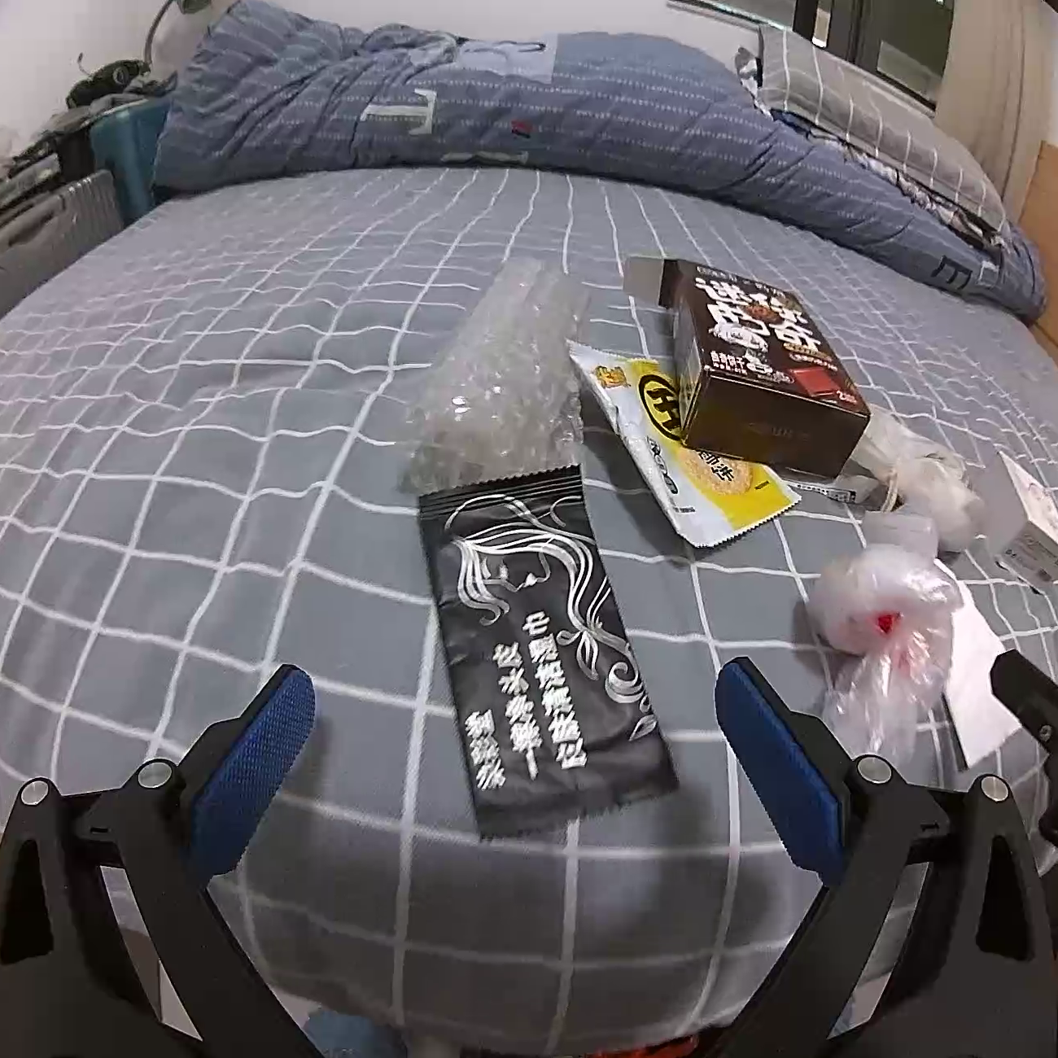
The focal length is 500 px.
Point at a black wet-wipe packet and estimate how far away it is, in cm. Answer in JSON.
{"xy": [559, 736], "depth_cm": 13.9}
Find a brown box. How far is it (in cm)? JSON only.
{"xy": [767, 391], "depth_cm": 19.3}
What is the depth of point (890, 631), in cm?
12.5
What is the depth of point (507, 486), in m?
0.180
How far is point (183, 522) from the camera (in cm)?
17.8
